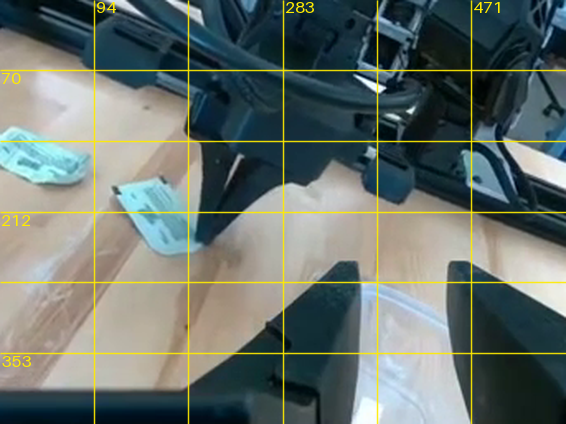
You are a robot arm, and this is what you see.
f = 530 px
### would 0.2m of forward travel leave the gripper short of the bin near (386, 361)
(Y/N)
N.

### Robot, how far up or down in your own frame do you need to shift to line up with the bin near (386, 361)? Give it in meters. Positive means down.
0.138

